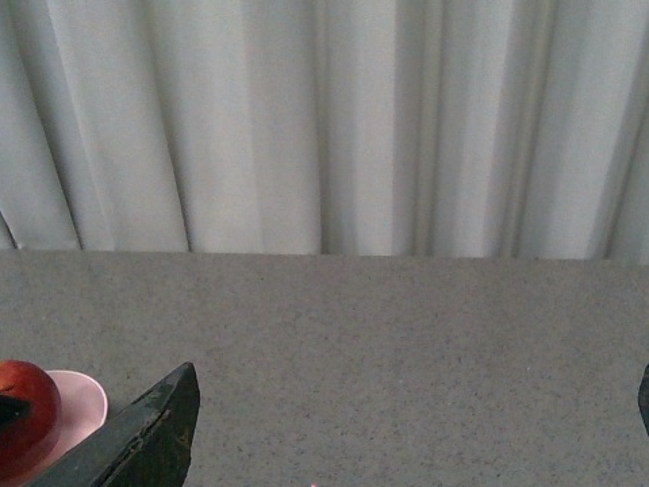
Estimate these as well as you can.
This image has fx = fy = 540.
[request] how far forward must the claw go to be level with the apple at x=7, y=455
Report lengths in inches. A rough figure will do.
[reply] 7
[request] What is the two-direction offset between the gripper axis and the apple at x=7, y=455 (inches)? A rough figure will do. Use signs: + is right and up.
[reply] (-10, -9)
